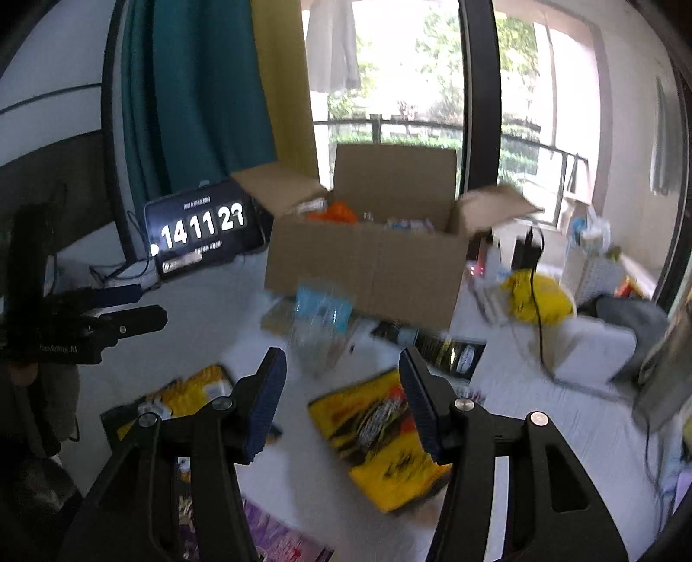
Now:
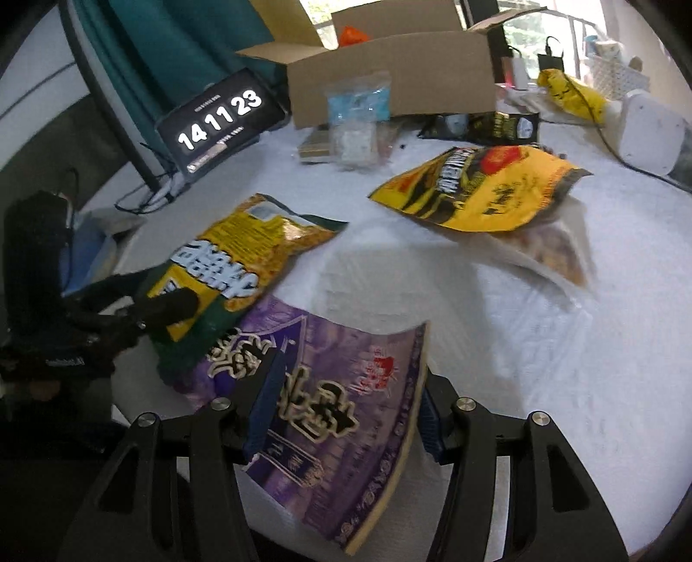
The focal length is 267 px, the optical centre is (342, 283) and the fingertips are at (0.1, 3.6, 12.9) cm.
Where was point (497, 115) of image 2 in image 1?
[445, 344]
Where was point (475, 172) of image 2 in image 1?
[393, 430]
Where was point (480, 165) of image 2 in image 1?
[400, 424]
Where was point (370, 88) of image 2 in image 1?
[337, 298]
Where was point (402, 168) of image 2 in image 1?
[343, 383]
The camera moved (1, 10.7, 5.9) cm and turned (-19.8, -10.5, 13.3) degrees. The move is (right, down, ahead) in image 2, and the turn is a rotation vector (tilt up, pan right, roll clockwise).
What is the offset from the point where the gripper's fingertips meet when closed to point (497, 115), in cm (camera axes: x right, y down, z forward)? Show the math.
In image 1: (445, 344)
Lens distortion: too large to triangulate
Estimated depth: about 19.2 cm
Right of the camera: about 15.4 cm
Down from the camera: about -16.6 cm
Offset = (right, down, depth) - fingertips = (15.4, -16.6, 19.2) - (0.1, 3.6, 12.9) = (15.3, -20.2, 6.3) cm
Between the fingers? no
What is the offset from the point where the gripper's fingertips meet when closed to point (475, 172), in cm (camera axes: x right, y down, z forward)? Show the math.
In image 1: (393, 430)
Lens distortion: too large to triangulate
Estimated depth: about 14.7 cm
Right of the camera: about 8.7 cm
Down from the camera: about -7.2 cm
Offset = (right, down, depth) - fingertips = (8.7, -7.2, 14.7) - (0.1, 3.6, 12.9) = (8.6, -10.8, 1.8) cm
Between the fingers? no
